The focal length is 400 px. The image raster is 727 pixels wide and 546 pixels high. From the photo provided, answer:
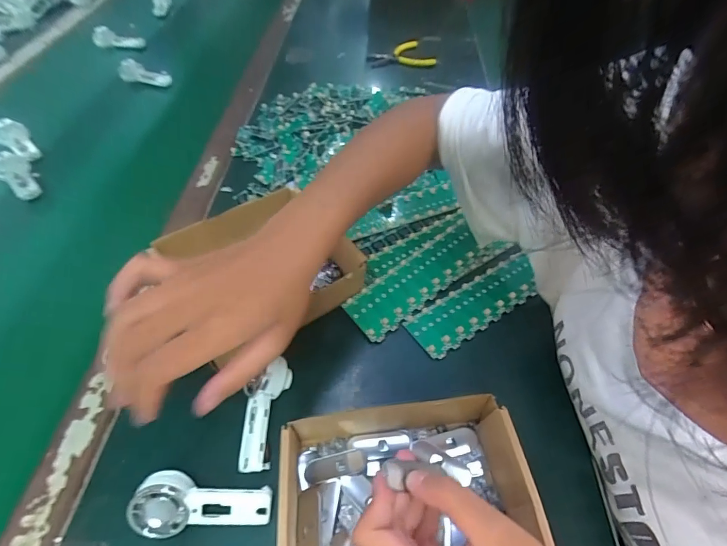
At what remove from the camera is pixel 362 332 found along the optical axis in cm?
38.7

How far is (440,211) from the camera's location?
19.18 inches

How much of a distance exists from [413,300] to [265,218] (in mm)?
183

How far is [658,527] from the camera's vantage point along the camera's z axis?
0.839 ft

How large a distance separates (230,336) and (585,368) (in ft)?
0.854

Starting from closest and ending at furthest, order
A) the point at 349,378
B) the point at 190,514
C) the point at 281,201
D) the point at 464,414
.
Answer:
the point at 190,514, the point at 464,414, the point at 349,378, the point at 281,201

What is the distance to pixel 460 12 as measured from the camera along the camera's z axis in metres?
0.885

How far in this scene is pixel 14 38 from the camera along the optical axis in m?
0.797

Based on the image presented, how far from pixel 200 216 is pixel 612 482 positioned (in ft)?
1.640

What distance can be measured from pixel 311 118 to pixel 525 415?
48.4cm

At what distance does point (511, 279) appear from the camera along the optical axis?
437 millimetres

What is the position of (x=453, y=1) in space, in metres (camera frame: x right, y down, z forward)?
(0.213, -0.643, 0.946)

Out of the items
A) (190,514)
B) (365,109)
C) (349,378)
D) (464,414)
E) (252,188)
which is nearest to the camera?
(190,514)

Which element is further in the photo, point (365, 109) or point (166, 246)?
point (365, 109)

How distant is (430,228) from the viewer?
46.4cm

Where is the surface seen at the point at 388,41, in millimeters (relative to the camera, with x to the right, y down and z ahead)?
(52, -481, 827)

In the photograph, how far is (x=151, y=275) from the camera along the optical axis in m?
0.254

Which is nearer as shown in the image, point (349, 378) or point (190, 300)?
point (190, 300)

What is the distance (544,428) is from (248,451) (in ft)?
0.912

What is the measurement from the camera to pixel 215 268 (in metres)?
0.250

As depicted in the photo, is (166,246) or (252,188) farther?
(252,188)

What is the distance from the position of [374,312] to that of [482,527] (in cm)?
22.0

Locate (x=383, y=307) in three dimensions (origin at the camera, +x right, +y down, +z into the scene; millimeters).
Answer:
(21, 35, 402)
